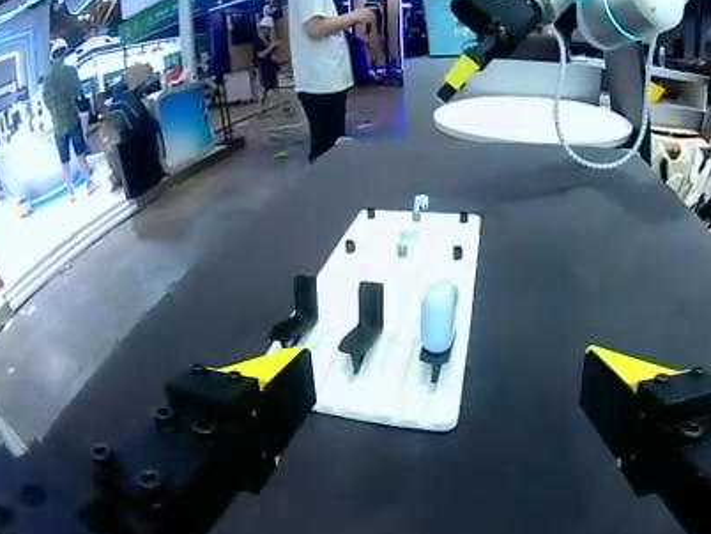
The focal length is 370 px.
the spot at pixel <252, 45>/the spot at pixel <524, 45> closer to camera: the spot at pixel <524, 45>
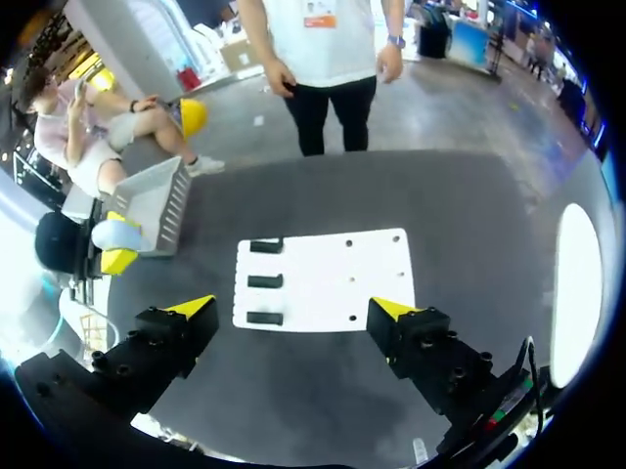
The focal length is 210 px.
the spot at pixel <355, 394>/the spot at pixel <306, 184> closer to camera: the spot at pixel <355, 394>
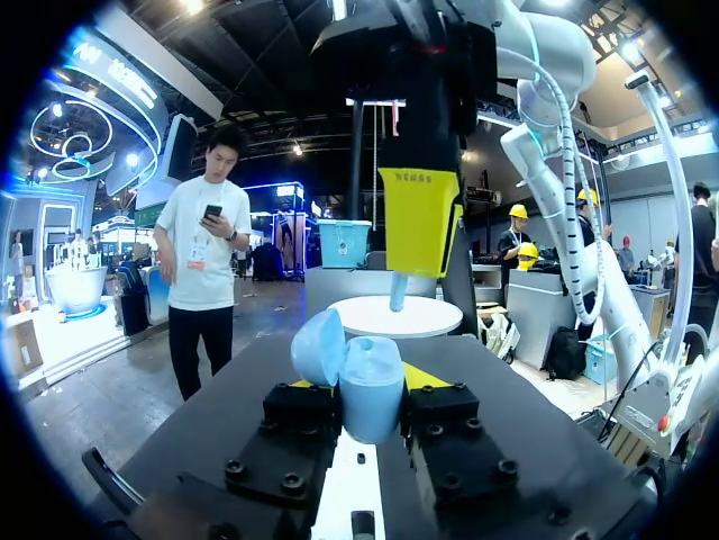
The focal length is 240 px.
the spot at pixel <316, 377>/the spot at pixel <290, 187> closer to camera: the spot at pixel <316, 377>
